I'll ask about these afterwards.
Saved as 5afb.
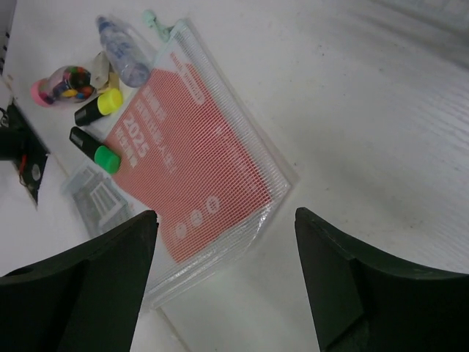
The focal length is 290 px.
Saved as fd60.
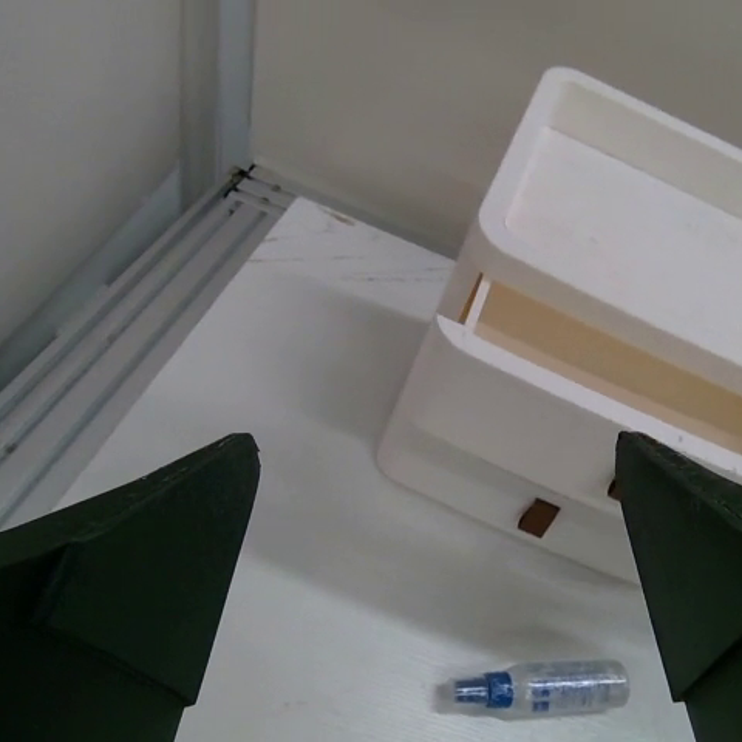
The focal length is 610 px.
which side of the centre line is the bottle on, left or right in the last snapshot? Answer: Right
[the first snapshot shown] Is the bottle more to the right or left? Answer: Left
